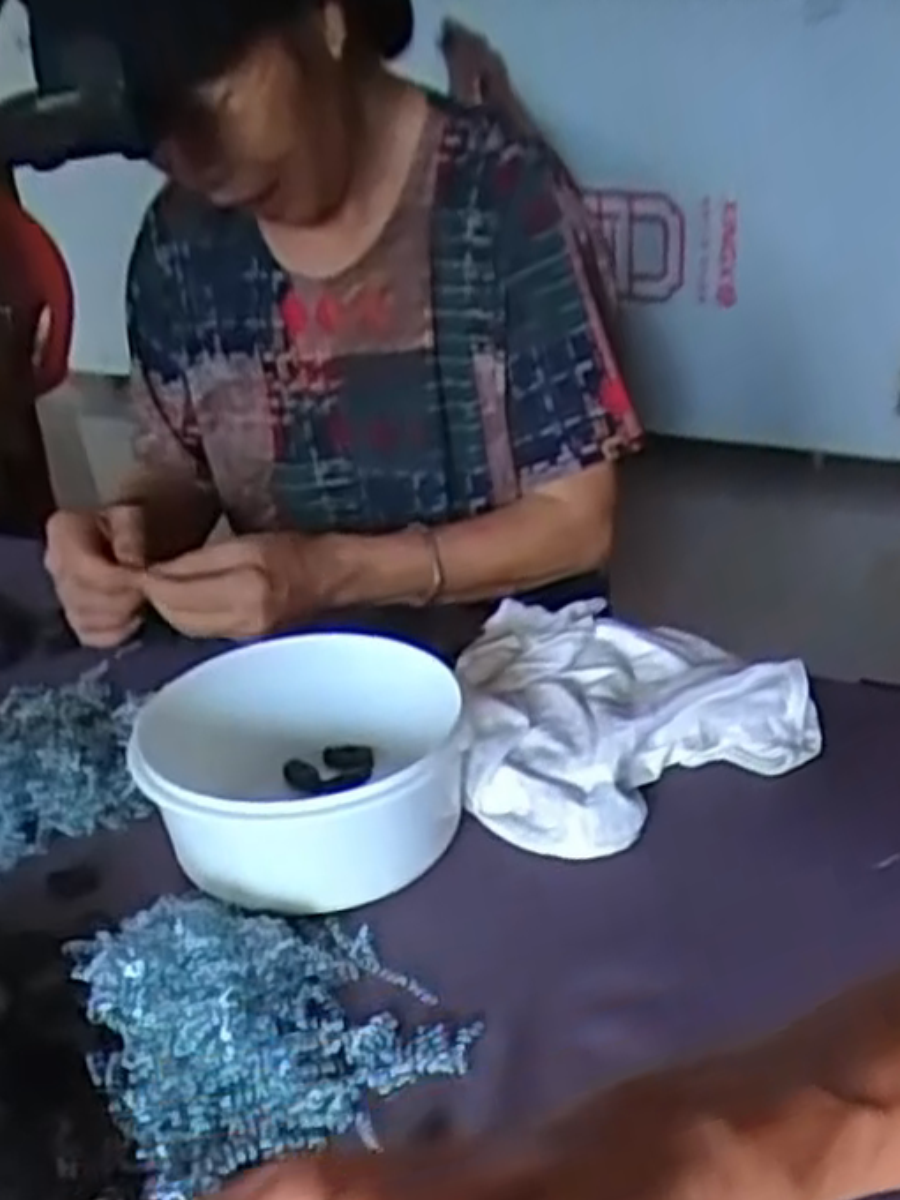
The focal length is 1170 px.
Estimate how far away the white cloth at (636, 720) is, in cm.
70.0
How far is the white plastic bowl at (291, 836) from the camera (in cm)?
59.7
